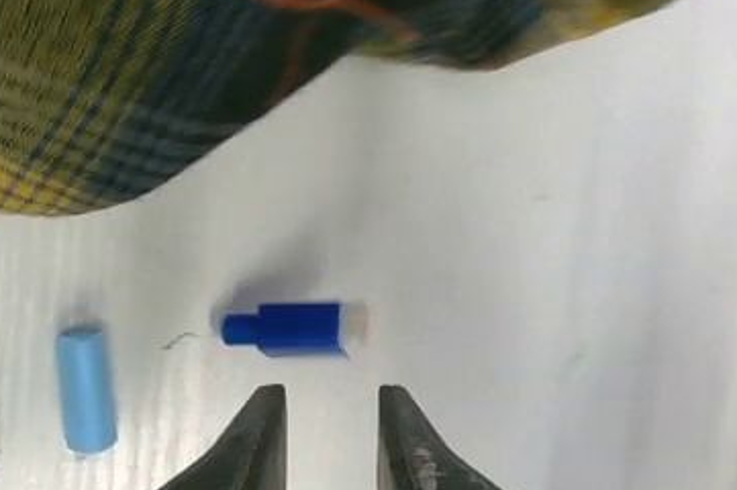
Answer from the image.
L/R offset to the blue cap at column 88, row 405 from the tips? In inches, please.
Should be 2.4in to the left.
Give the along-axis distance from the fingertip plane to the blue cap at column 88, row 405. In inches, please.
The blue cap at column 88, row 405: 1.1in.
